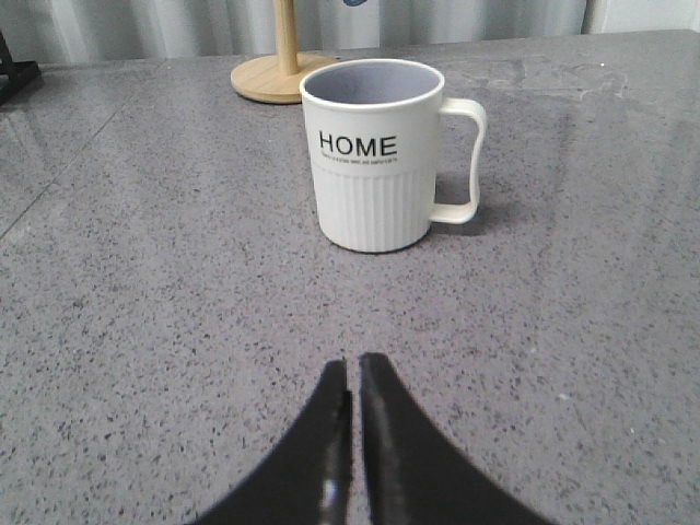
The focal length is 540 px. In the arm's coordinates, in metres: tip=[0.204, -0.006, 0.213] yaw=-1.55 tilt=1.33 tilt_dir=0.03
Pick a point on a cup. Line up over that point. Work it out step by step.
Cup: pixel (373, 109)
Going straight down, the gripper lands: below the image
Error right in the image ≈ 0.010 m
Error up in the image ≈ 0.195 m
Image right, in the arm's axes = (cos(yaw), sin(yaw)) = (cos(-1.55), sin(-1.55)) = (0.021, -1.000)
Image up, in the arm's axes = (-sin(yaw), cos(yaw)) = (1.000, 0.021)
Move = error right · image right + error up · image up = 0.010 · (0.021, -1.000) + 0.195 · (1.000, 0.021) = (0.195, -0.006) m
New position = tip + move = (0.204, -0.006) + (0.195, -0.006) = (0.399, -0.012) m
Distance to move = √(0.195² + (-0.006)²) = 0.195 m
Already lined up (within 0.02 m)? 0.195 ≥ 0.02, so no
